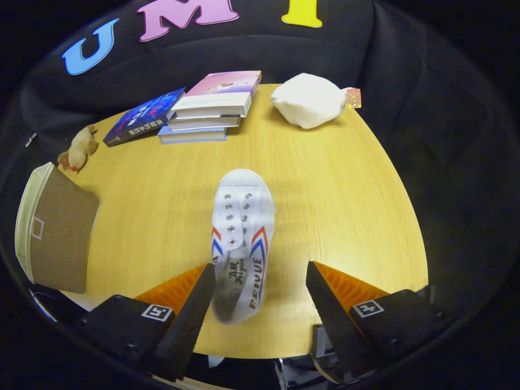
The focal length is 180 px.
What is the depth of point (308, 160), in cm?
33.8
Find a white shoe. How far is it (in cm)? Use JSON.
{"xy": [240, 238], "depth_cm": 21.5}
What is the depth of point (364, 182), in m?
0.305
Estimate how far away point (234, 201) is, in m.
0.251
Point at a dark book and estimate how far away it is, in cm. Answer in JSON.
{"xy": [141, 117], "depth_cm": 37.7}
